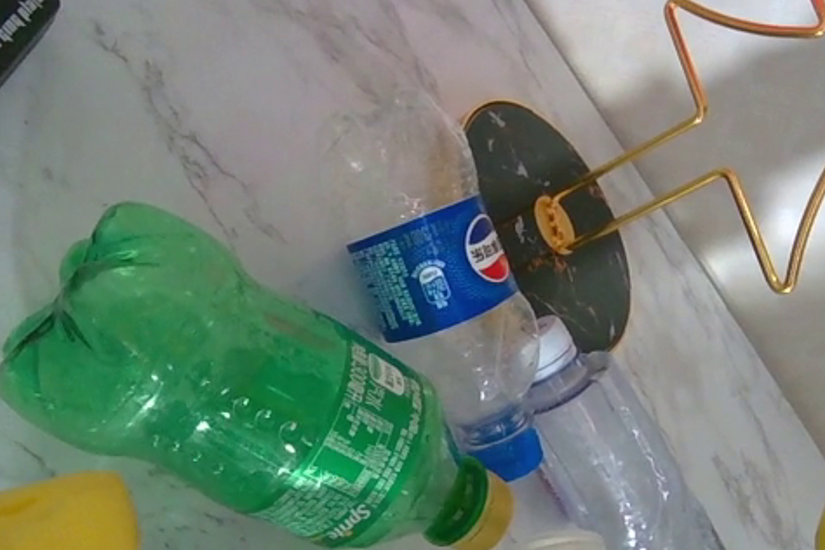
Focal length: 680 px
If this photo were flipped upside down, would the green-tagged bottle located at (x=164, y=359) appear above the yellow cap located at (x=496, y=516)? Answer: no
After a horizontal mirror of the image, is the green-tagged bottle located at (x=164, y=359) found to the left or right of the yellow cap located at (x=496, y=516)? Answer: right
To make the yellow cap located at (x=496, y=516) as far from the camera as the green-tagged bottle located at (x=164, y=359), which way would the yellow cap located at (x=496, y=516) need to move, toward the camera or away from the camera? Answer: toward the camera
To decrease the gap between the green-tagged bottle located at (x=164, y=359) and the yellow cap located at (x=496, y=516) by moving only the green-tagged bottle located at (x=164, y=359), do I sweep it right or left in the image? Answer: right
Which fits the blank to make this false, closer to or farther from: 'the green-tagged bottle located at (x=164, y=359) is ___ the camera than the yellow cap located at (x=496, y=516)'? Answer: farther from
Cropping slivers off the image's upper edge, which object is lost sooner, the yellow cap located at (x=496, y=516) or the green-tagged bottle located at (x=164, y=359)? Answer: the green-tagged bottle
